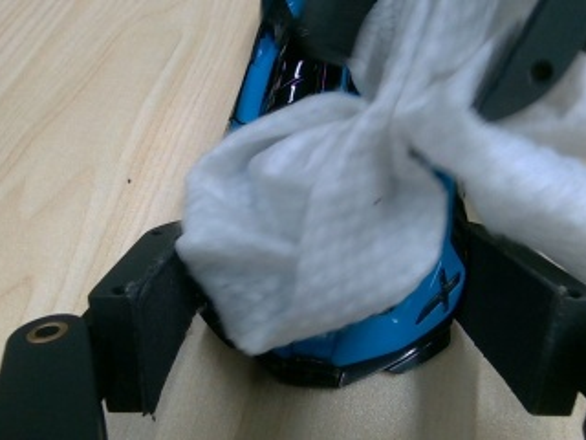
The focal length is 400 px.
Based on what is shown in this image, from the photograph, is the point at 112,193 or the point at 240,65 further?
the point at 240,65

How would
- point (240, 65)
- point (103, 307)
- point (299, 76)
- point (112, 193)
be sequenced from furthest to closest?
point (240, 65)
point (112, 193)
point (299, 76)
point (103, 307)

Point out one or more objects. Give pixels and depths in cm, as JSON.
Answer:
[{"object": "blue toy", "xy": [376, 334], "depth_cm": 8.1}]

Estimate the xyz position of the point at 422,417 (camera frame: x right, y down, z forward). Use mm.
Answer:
(32, 48, 97)

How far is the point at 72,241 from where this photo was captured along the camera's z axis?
0.411 feet

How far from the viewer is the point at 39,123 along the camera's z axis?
0.490 ft

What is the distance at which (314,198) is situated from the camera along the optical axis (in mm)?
66

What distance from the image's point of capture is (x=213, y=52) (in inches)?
6.35

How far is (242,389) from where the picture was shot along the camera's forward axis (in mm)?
102

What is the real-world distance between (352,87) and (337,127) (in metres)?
0.029

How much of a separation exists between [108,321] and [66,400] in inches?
0.71

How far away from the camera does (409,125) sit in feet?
0.207

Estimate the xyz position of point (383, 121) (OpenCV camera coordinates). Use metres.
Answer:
(0.015, -0.016, 0.066)

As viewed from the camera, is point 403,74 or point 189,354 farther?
point 189,354

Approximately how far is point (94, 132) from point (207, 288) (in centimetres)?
9.7

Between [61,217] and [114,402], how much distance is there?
3.41 inches

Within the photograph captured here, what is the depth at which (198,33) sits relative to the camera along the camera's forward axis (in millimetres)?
167

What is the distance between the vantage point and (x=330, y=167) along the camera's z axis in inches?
2.59
